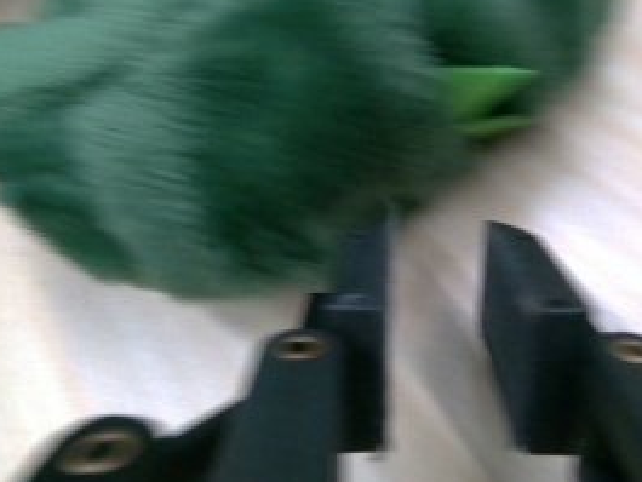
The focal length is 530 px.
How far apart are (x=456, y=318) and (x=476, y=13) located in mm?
68

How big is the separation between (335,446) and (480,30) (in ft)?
0.263

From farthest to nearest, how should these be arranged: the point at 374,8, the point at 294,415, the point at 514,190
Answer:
the point at 514,190
the point at 374,8
the point at 294,415

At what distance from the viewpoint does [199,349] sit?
5.45 inches

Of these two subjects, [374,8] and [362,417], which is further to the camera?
[374,8]

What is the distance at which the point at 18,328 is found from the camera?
0.156 metres

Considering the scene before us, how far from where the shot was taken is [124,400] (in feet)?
0.452

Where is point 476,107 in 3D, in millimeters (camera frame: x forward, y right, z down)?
(105, 32, -28)

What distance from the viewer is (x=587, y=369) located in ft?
0.221

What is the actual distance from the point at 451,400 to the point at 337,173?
0.058 metres

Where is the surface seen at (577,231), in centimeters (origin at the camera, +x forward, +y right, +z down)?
(12.4, 6.4, -0.2)

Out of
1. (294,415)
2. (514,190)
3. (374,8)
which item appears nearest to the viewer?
(294,415)

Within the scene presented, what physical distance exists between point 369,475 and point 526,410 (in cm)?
5.2

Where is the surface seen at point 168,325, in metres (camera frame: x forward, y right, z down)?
(0.144, -0.039, 0.022)

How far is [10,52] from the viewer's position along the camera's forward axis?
4.12 inches

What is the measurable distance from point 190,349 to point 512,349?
88 mm

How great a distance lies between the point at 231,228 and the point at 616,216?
0.303 ft

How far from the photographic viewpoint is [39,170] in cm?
10.7

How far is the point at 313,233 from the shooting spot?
97 millimetres

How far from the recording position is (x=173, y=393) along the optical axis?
0.444 feet

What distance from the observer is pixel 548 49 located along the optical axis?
11.3 cm

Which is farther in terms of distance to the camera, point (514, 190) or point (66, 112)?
point (514, 190)

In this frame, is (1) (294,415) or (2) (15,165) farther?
(2) (15,165)
